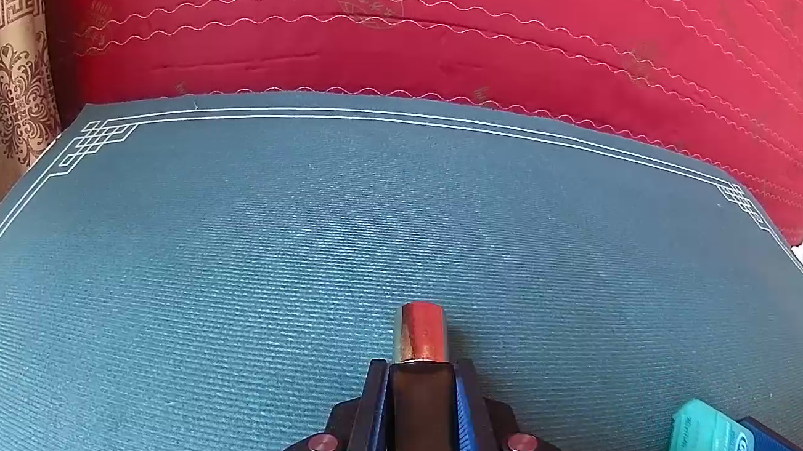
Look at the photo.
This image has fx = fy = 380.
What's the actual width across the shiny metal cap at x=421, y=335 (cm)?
1.5 cm

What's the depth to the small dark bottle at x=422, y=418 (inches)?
3.8 in

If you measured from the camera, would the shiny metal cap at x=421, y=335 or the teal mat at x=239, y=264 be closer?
the shiny metal cap

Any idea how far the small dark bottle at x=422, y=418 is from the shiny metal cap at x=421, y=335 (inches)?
1.1 in

